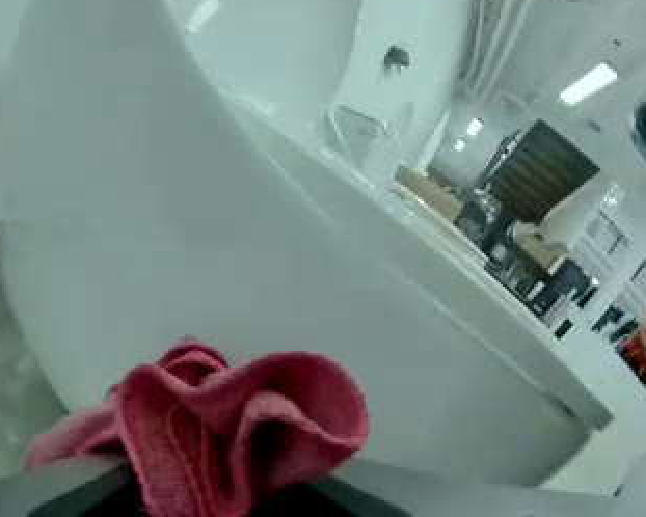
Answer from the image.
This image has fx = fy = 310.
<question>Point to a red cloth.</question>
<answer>(231, 430)</answer>
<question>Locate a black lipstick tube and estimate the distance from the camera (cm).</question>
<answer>no black lipstick tube in this image</answer>
